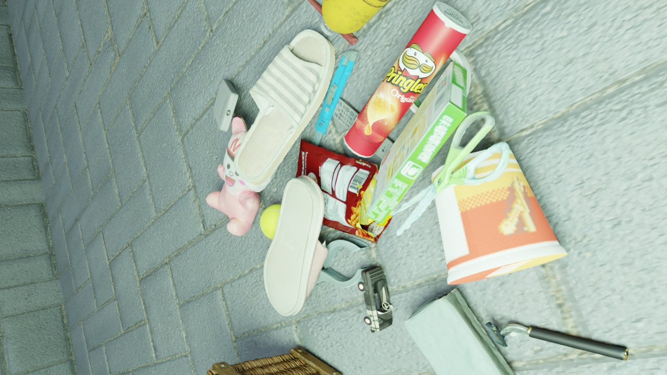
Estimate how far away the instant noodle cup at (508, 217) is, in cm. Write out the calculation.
Opposite edges: (447, 281), (550, 225)
Physical size across the view ~ 12.9 cm
Size in pixels = sqrt((550 - 447)**2 + (281 - 225)**2) = 117 px
Focal length ~ 480 px
Distance from the camera = focal length * physical size / size in pixels = 480 * 12.9 / 117 = 52.9 cm
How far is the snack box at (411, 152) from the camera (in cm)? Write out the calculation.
Opposite edges: (467, 75), (367, 217)
Physical size across the view ~ 20.4 cm
Size in pixels = sqrt((467 - 367)**2 + (217 - 75)**2) = 174 px
Distance from the camera = focal length * physical size / size in pixels = 480 * 20.4 / 174 = 56.3 cm
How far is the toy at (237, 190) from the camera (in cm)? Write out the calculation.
Opposite edges: (236, 116), (242, 235)
Physical size across the view ~ 22.6 cm
Size in pixels = sqrt((242 - 236)**2 + (235 - 116)**2) = 119 px
Distance from the camera = focal length * physical size / size in pixels = 480 * 22.6 / 119 = 91.2 cm
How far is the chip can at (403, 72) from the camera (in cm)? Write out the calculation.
Opposite edges: (456, 10), (357, 155)
Physical size across the view ~ 22.5 cm
Size in pixels = sqrt((456 - 357)**2 + (155 - 10)**2) = 176 px
Distance from the camera = focal length * physical size / size in pixels = 480 * 22.5 / 176 = 61.4 cm
